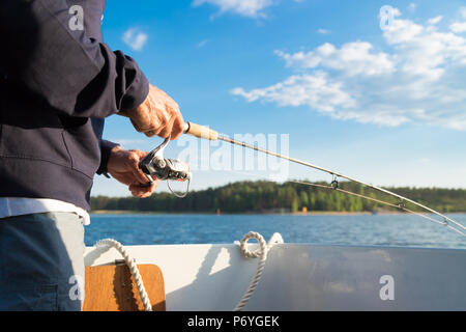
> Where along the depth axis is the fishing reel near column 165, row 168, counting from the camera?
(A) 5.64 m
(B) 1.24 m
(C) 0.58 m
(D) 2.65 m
B
